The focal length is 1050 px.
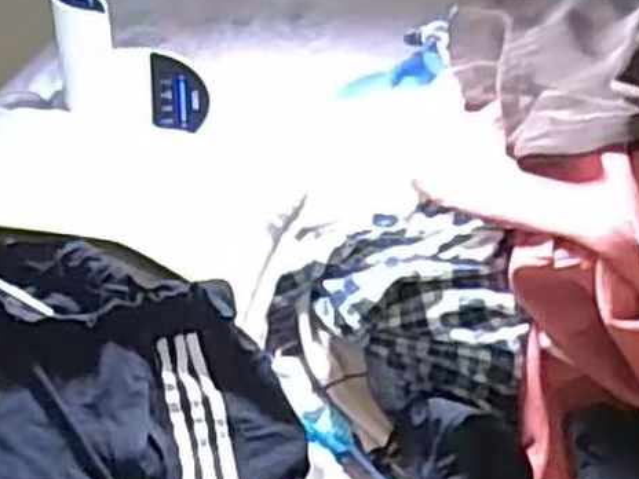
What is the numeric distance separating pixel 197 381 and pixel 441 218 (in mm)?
287

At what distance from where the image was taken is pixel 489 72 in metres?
1.135

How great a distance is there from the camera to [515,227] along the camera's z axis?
0.980m

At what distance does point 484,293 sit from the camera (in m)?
0.994

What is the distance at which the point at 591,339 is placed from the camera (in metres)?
0.936

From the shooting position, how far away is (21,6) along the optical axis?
6.491 ft

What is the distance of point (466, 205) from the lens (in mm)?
1034

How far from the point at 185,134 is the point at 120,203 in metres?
0.150

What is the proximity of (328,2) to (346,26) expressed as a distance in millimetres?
70

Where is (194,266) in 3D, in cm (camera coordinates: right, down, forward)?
(-13.0, 2.9, 107.6)

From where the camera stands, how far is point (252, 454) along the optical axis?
940 mm

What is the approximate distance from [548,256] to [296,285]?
0.250 m

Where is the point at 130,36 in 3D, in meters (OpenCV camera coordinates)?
(-0.247, -0.262, 1.362)

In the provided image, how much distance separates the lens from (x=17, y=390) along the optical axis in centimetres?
87.8

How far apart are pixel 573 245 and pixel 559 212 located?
0.048 metres

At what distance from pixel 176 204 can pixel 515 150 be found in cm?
35.6

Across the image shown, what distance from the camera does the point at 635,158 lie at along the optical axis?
97.9 centimetres

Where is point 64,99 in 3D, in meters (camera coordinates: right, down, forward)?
(-0.304, -0.165, 1.236)
